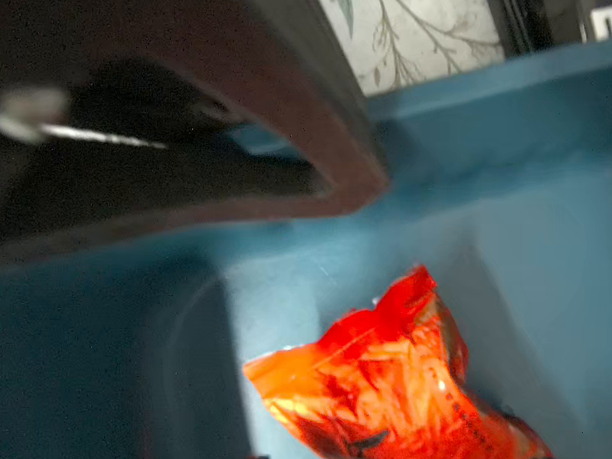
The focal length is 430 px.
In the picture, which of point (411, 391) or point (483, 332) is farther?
point (483, 332)

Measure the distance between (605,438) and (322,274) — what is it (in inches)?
4.16

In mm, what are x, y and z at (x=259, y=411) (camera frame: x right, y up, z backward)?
(-13, -56, -148)

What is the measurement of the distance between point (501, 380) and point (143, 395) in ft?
0.37

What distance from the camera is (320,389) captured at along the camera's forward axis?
0.10 metres

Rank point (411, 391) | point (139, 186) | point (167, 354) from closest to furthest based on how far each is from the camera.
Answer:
point (139, 186) → point (411, 391) → point (167, 354)

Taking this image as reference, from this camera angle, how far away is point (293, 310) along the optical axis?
0.491ft

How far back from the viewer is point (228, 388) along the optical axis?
15.1 centimetres

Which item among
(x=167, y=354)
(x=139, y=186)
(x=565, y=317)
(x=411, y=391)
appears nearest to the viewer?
(x=139, y=186)

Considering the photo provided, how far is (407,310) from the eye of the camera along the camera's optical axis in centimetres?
10.5

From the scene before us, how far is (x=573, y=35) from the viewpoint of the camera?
0.10 metres

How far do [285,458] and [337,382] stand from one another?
55mm

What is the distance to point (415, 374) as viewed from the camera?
0.327 ft

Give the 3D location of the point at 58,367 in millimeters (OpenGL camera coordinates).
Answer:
(-58, -32, -122)

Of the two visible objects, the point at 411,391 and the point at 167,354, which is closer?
the point at 411,391

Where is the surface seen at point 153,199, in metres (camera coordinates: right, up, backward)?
(-0.022, 0.004, -0.074)

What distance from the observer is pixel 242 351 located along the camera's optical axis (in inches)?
5.96

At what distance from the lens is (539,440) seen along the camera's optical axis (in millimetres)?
122

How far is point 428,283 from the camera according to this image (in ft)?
0.35

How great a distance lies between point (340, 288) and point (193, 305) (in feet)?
0.16

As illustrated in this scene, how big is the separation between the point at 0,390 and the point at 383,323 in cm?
8.3
